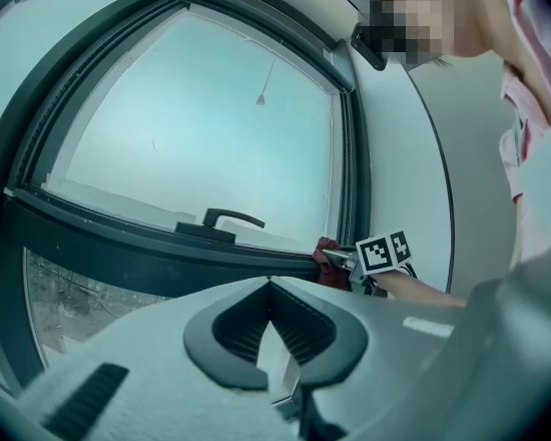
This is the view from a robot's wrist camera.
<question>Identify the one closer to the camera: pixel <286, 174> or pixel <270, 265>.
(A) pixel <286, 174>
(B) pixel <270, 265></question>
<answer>B</answer>
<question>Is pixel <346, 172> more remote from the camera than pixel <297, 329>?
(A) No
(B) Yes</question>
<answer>B</answer>
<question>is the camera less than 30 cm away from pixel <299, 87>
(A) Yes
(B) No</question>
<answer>B</answer>
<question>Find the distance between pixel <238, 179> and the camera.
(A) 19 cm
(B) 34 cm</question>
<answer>B</answer>
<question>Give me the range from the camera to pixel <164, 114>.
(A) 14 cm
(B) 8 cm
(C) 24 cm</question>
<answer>C</answer>
